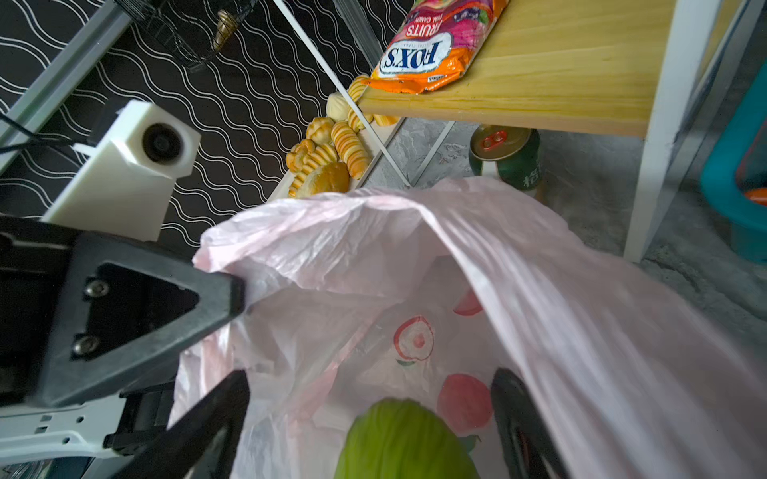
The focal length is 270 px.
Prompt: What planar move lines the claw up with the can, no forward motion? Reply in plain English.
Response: Relative to where the gripper currently aims, the can lies 12.9 centimetres right and 4.2 centimetres up.

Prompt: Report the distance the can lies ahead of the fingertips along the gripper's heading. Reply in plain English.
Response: Measured along the approach axis, the fingertips are short of the can by 19.3 centimetres.

